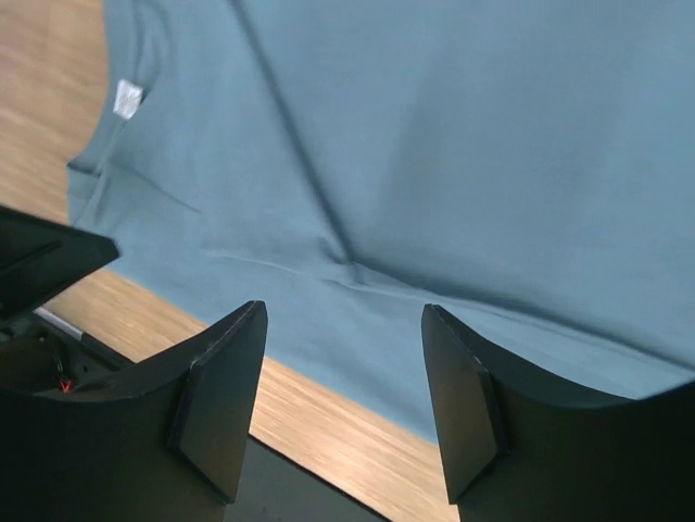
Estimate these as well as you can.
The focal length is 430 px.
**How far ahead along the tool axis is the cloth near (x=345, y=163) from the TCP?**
About 15.0 cm.

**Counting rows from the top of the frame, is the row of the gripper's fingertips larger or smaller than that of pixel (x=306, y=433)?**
Smaller.

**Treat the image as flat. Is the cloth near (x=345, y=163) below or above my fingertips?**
Above.

